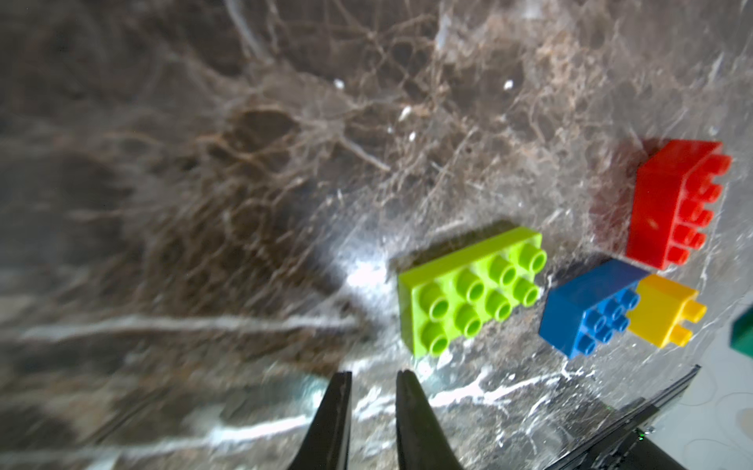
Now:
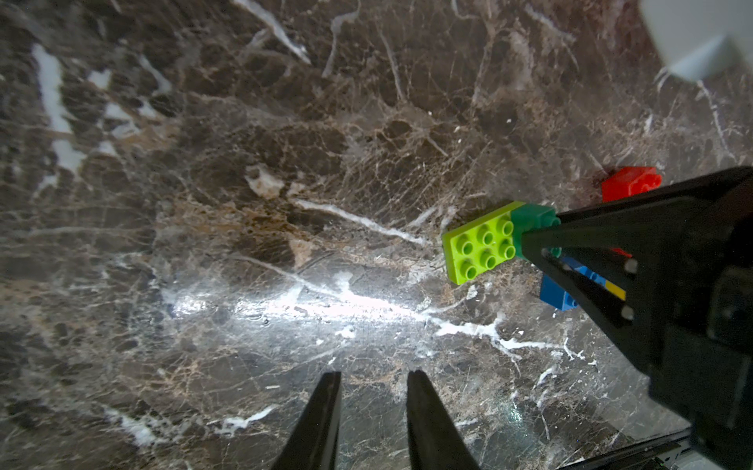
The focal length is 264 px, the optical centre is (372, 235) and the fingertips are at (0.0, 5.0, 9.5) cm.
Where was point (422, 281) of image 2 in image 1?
[362, 372]
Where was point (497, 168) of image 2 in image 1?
[485, 175]
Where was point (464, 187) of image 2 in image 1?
[426, 218]
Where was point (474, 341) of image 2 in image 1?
[450, 408]
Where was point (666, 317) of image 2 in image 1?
out of view
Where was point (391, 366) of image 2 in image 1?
out of view
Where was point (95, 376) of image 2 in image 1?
out of view
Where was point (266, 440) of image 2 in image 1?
out of view
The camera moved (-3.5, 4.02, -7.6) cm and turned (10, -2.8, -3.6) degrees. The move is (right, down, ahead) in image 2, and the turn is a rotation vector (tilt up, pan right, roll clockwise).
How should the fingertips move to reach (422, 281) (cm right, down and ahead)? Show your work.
Match in image 1: (362, 372)
Lens distortion: small
Corrected for the turn = (362, 372) rotated by (-10, 2.8, 3.6) degrees = (363, 436)
Disparity in y = 436 - 281 = 155 px
Pixels from centre = 436 - 235 = 201 px
Depth = (focal length * move down - pixels from centre * move ahead) / disparity = (264 * 4.02 - 201 * (-7.6)) / 155 = (1061.28 - (-1527.6)) / 155 = 2588.88 / 155 = 16.7 cm
Right of the camera ≈ 3.1 cm
Down from the camera ≈ 2.7 cm
Offset = (right, down, depth) - fingertips = (3.1, 2.7, 16.7) - (0.0, 5.0, 9.5) = (3.1, -2.3, 7.2) cm
Would the fingertips close on that exact spot? no
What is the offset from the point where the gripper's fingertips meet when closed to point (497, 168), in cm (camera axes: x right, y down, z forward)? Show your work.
Match in image 1: (485, 175)
Lens distortion: small
Corrected for the turn = (485, 175) rotated by (-10, 2.8, 3.6) degrees = (500, 229)
Disparity in y = 229 - 168 = 61 px
Pixels from centre = 229 - 235 = -6 px
Depth = (focal length * move down - pixels from centre * move ahead) / disparity = (264 * 4.02 - (-6) * (-7.6)) / 61 = (1061.28 - 45.6) / 61 = 1015.68 / 61 = 16.7 cm
Right of the camera ≈ 7.9 cm
Down from the camera ≈ -3.9 cm
Offset = (right, down, depth) - fingertips = (7.9, -3.9, 16.7) - (0.0, 5.0, 9.5) = (7.9, -8.9, 7.2) cm
Would the fingertips close on that exact spot? no
